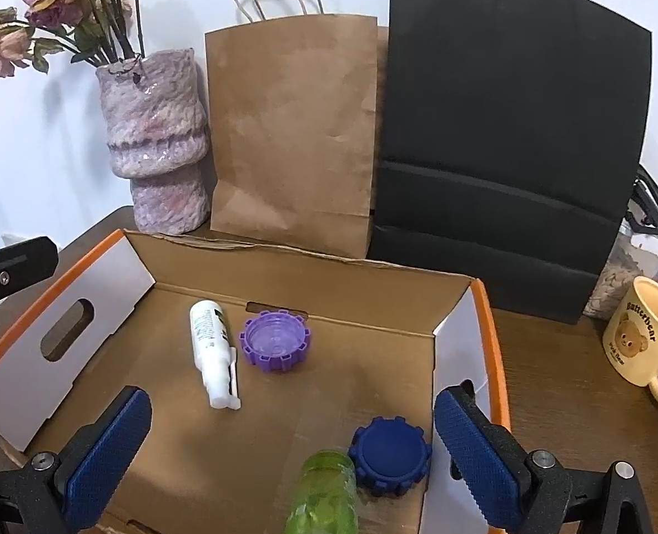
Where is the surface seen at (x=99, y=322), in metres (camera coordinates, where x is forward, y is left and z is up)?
(0.250, 0.203, -0.047)

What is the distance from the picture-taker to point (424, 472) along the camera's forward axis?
17.5 cm

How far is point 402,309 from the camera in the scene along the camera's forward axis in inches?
10.80

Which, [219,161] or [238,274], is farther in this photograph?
[219,161]

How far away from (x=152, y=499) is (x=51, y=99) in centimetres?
69.8

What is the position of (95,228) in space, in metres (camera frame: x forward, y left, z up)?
(0.438, 0.360, 0.066)

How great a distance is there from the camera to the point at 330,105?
12.37 inches

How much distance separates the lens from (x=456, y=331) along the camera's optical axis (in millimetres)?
244

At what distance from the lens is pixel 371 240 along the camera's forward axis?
0.340 m

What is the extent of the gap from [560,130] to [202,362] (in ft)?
1.139

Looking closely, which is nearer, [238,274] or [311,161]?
[238,274]

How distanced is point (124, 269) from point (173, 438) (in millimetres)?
175

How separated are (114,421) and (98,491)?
0.021m

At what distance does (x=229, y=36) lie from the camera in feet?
1.020

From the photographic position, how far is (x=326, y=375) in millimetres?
250

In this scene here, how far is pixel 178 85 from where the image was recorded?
0.315 m

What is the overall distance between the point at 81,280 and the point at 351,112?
0.298 metres

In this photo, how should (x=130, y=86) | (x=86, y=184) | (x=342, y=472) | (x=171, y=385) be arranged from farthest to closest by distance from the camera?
(x=86, y=184), (x=130, y=86), (x=171, y=385), (x=342, y=472)

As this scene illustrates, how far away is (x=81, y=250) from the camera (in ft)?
1.269

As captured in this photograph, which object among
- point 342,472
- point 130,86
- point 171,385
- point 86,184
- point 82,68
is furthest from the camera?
point 86,184

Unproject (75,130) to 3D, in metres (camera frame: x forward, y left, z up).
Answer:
(0.468, 0.462, 0.267)

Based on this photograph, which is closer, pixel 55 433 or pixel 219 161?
pixel 55 433

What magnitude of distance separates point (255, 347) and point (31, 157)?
0.748 meters
